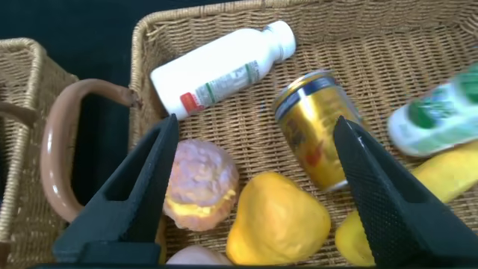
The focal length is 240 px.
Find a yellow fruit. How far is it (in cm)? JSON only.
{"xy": [276, 220], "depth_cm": 17.1}
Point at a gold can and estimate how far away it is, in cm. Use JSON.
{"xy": [317, 138], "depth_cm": 19.8}
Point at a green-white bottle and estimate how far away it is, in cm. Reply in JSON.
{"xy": [438, 116], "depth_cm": 19.3}
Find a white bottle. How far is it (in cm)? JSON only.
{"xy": [223, 67], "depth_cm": 23.7}
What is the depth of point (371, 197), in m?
0.09
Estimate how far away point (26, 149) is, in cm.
20.3
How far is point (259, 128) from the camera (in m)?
0.27
